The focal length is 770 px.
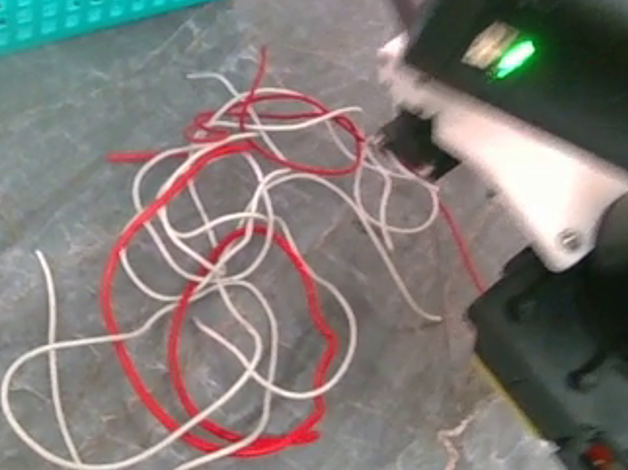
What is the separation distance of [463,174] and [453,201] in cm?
1.7

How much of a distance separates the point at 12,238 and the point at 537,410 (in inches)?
7.86

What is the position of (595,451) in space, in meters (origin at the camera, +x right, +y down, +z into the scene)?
(0.070, 0.054, 0.200)

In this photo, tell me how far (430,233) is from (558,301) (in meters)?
0.138

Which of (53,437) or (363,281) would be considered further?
(363,281)

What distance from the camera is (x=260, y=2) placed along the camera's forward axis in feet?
1.258

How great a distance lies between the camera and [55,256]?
294mm

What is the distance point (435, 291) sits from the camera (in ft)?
1.066

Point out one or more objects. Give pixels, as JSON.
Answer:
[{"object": "red wire", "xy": [285, 441]}, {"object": "white wire", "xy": [71, 449]}]

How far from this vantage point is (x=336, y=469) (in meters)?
0.281

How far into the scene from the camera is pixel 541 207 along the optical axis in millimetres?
200

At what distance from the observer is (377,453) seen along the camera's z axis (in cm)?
28.7

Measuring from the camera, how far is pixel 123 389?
0.277 metres

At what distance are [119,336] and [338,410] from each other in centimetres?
8.4

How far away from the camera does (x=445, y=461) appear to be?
292 millimetres

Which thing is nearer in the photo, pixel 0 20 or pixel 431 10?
pixel 431 10

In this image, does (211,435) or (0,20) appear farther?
(0,20)

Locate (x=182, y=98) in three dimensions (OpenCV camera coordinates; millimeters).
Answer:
(-60, -62, 343)
